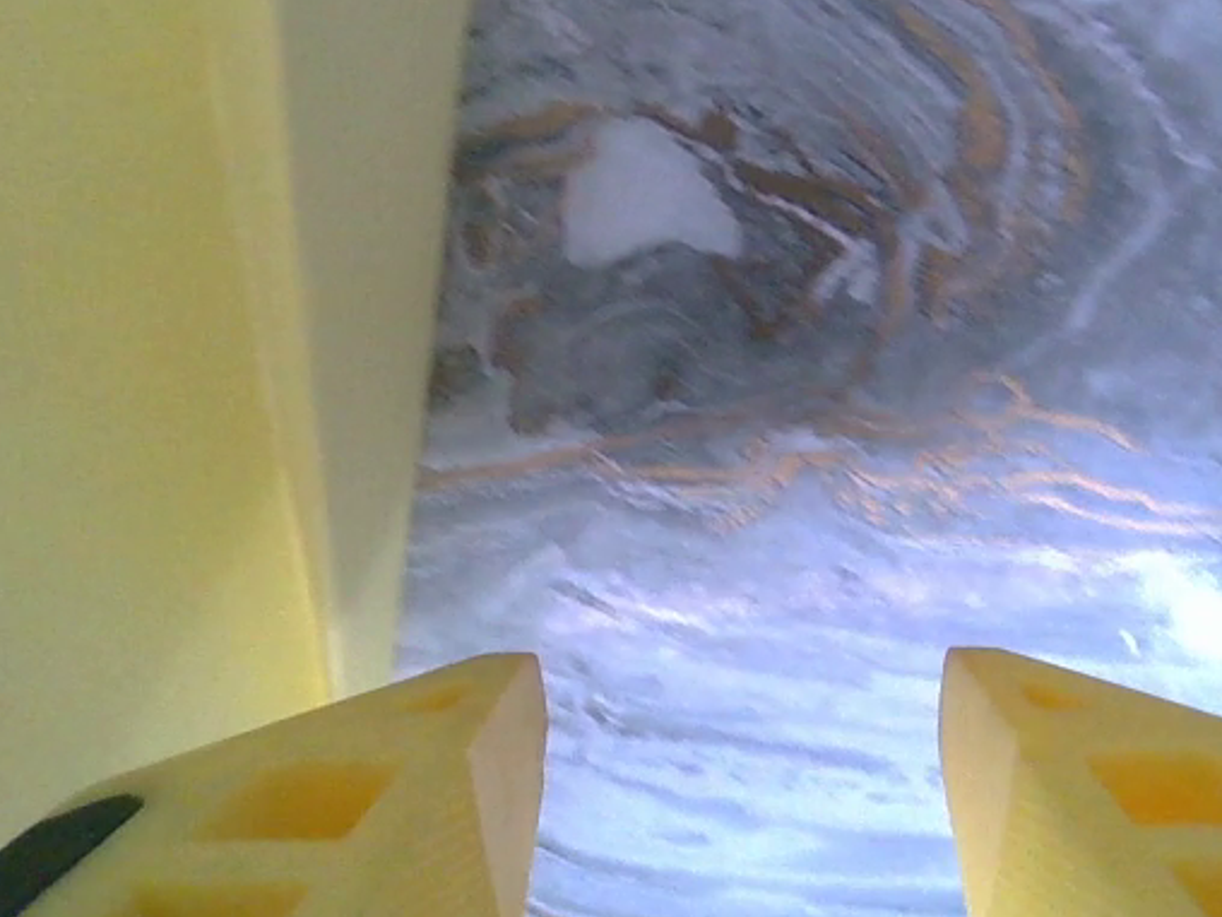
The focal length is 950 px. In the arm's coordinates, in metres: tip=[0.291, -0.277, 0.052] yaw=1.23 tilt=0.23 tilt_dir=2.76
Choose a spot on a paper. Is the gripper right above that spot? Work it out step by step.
Paper: pixel (159, 251)
Spot straight below the gripper: (734, 549)
Error right in the picture: about -0.069 m
Error up in the picture: about 0.042 m
Picture right, in the arm's axes = (cos(yaw), sin(yaw)) = (cos(1.23), sin(1.23)) = (0.334, 0.942)
Picture up, in the arm's axes = (-sin(yaw), cos(yaw)) = (-0.942, 0.334)
Move = error right * picture right + error up * picture up = -0.069 * (0.334, 0.942) + 0.042 * (-0.942, 0.334) = (-0.063, -0.051) m
Target = tip + move = (0.291, -0.277) + (-0.063, -0.051) = (0.228, -0.328) m
Length of the move = sqrt((-0.063)^2 + (-0.051)^2) = 0.081 m
Lined up (within 0.02 m)? 0.081 >= 0.02, so no
